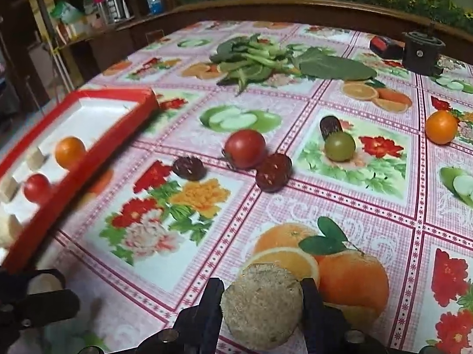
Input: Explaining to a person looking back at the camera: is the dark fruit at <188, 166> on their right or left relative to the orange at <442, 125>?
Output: right
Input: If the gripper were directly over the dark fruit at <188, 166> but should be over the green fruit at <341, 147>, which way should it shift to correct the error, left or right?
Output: right
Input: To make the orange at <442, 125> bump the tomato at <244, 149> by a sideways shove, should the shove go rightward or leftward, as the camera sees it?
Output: leftward
